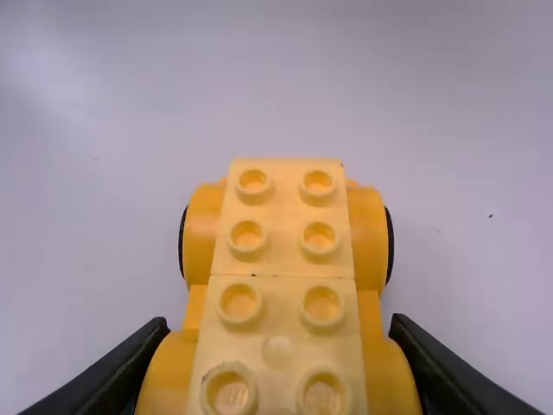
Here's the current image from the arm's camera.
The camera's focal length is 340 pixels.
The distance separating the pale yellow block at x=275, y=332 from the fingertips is 3.0 centimetres.
